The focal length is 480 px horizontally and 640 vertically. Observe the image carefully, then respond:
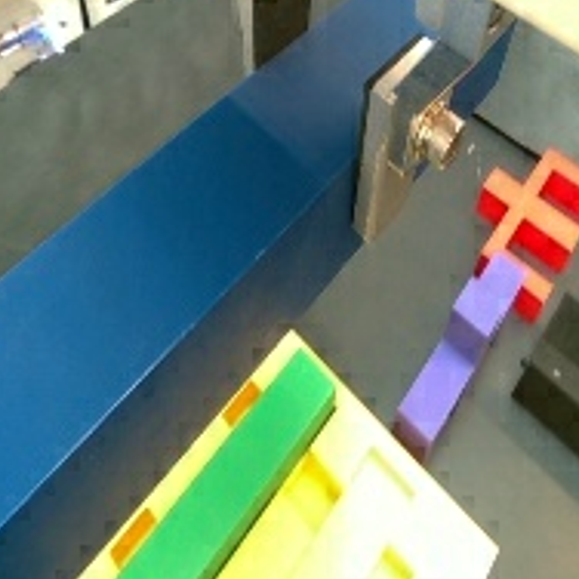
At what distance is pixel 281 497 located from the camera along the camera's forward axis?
1.154 ft

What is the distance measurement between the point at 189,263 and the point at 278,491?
0.871 feet

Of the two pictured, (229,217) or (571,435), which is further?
(571,435)

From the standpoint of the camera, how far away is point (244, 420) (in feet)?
1.141

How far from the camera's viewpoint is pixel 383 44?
0.163 metres

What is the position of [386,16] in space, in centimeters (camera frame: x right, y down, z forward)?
(3.5, -7.4, 17.0)

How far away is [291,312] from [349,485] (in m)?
0.234

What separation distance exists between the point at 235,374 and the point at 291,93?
0.067m

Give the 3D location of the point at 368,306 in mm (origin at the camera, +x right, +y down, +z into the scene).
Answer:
(79, 12, 485)

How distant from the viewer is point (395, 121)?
0.121 m

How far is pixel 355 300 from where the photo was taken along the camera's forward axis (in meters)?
0.488

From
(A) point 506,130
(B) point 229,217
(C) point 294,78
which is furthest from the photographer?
(A) point 506,130

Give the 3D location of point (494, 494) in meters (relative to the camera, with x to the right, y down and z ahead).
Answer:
(0.169, 0.127, 0.403)

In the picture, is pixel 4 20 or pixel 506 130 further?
pixel 4 20

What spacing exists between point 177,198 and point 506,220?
1.460 feet

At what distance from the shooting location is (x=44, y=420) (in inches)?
4.06

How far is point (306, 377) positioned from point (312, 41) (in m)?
0.230

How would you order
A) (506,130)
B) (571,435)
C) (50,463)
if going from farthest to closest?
(506,130), (571,435), (50,463)

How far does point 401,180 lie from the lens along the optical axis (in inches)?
5.62

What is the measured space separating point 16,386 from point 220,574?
264mm

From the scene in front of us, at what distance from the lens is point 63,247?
0.122m

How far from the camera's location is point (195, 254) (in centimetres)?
12.3

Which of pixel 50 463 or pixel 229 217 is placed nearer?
pixel 50 463
